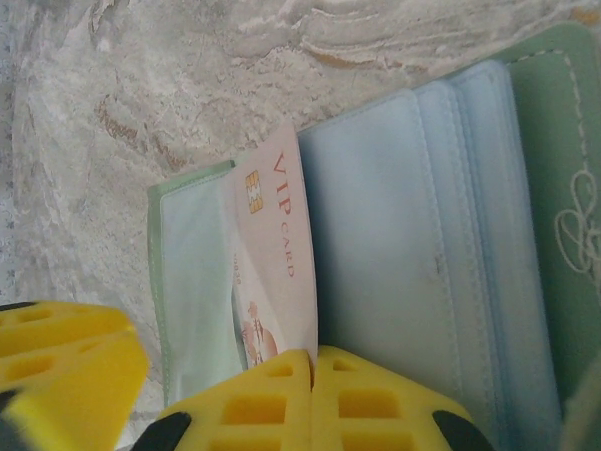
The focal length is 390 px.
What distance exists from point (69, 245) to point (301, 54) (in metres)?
0.257

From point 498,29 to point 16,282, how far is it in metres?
0.546

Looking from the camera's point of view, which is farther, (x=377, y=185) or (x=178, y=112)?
(x=178, y=112)

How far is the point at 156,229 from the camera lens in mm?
178

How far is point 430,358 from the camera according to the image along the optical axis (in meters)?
0.075

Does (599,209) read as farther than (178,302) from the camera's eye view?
No

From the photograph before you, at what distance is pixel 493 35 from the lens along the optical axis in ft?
0.243

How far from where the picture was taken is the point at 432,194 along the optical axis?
71mm

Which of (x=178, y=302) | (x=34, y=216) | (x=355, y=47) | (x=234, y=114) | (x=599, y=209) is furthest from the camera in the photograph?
(x=34, y=216)

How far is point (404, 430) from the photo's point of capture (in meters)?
0.059

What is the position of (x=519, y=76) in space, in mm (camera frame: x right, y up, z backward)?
(40, 27, -70)

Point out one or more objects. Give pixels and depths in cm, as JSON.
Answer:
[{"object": "pink card", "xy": [276, 232], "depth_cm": 10.2}, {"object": "open card holder", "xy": [556, 162], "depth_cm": 6.5}]

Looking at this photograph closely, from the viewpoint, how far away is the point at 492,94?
6.5 centimetres

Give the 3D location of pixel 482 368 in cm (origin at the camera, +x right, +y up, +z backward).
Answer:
(3.3, -2.6, -6.9)

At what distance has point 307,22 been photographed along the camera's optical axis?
11.0 centimetres

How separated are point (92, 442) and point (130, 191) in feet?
0.428

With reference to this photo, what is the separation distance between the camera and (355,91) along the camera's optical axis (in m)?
0.099

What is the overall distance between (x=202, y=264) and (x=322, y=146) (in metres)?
0.081
